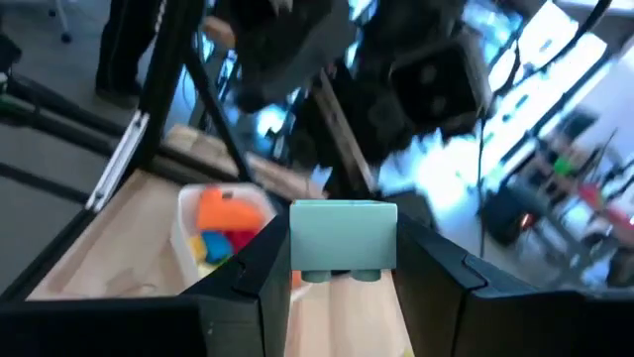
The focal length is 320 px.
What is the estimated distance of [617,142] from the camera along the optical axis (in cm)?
305.4

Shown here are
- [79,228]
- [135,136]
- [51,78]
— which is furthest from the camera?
[51,78]

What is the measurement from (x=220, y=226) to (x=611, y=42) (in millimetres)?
4270

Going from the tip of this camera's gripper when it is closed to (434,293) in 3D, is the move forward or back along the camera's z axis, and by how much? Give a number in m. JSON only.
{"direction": "back", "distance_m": 0.031}

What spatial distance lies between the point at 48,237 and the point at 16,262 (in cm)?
4.2

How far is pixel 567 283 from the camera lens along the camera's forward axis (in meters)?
2.914

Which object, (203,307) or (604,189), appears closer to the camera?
(203,307)

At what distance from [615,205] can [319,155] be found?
3.837m

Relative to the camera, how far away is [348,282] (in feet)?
1.929

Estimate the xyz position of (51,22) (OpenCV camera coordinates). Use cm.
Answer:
(-190.8, -111.3, 231.3)

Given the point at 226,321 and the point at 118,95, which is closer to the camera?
the point at 226,321

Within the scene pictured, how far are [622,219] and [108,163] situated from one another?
149.60 inches

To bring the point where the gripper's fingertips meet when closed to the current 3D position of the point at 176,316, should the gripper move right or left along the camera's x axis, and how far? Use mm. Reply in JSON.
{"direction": "left", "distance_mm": 25}

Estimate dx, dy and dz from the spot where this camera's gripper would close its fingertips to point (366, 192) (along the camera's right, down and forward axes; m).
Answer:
(0.020, -0.009, 0.083)

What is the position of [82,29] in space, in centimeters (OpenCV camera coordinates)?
(-178.4, -112.9, 245.5)

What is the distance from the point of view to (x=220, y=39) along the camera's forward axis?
138.4 cm

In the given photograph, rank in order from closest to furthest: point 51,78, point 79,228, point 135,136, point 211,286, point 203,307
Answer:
point 203,307, point 211,286, point 79,228, point 135,136, point 51,78

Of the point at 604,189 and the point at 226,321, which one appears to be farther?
the point at 604,189

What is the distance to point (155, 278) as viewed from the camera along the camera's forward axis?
415 millimetres

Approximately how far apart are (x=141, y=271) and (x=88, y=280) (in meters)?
0.056

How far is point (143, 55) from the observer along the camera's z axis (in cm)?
210.5

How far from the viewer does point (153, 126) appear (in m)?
0.498

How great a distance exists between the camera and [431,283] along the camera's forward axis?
8.0 centimetres

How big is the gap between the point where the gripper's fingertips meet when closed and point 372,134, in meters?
0.095

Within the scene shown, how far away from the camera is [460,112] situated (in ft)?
0.594

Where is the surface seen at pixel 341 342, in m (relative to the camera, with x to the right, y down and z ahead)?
(0.040, 0.249, 0.481)
